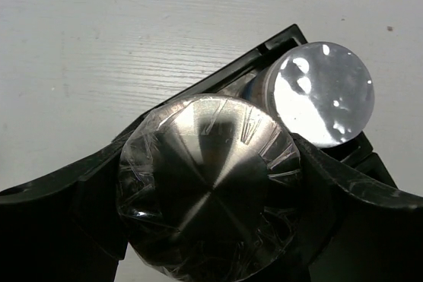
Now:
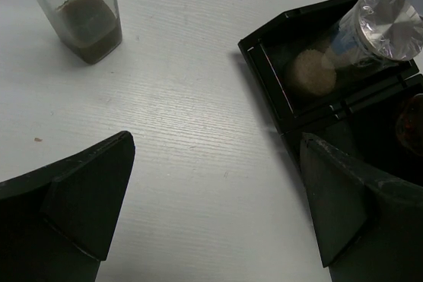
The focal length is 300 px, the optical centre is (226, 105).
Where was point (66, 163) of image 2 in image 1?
on the gripper
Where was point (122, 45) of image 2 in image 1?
out of view
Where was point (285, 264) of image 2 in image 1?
out of view
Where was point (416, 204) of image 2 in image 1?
on the gripper
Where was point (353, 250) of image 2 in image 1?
on the gripper
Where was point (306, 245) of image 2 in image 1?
out of view
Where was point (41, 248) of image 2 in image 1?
on the gripper
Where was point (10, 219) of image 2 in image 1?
on the gripper
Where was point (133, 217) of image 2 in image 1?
out of view
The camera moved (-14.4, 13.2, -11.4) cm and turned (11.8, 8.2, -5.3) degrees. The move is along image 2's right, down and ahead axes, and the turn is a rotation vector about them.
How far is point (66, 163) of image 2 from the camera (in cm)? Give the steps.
In image 1: it moves with the camera, so can't triangulate
Estimated depth ≈ 10.0 cm
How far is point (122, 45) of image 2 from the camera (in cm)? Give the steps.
In image 1: out of view, so can't triangulate
Estimated depth ≈ 34.5 cm
